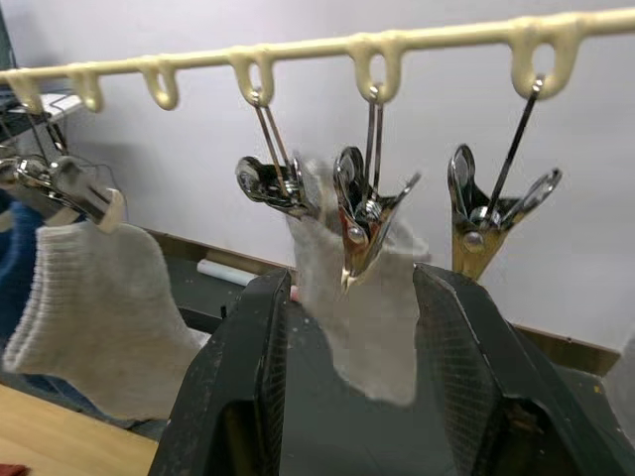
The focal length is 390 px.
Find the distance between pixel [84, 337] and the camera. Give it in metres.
0.205 metres
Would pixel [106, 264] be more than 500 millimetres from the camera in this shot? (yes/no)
no
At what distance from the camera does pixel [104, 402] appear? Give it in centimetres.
23.4 centimetres
